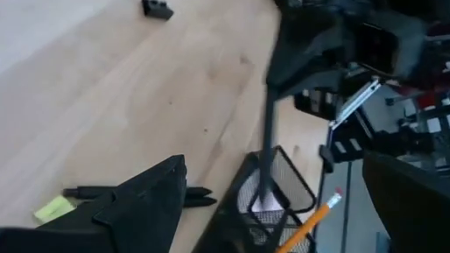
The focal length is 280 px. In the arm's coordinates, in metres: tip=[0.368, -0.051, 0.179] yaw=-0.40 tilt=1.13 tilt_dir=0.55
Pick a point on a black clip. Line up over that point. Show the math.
Black clip: pixel (153, 6)
Where the gripper would land: (76, 207)
Offset right in the image: about 0.020 m
Offset up in the image: about 0.218 m
Image right, in the arm's axes = (cos(yaw), sin(yaw)) = (cos(-0.40), sin(-0.40)) = (0.921, -0.389)
Image up, in the arm's axes = (-sin(yaw), cos(yaw)) = (0.389, 0.921)
Move = offset right * image right + offset up * image up = 0.020 * (0.921, -0.389) + 0.218 * (0.389, 0.921) = (0.103, 0.193) m
Target = tip + move = (0.368, -0.051) + (0.103, 0.193) = (0.471, 0.142) m
Distance to move = sqrt(0.103^2 + 0.193^2) = 0.219 m
Lined up already (within 0.02 m)? 0.219 >= 0.02, so no
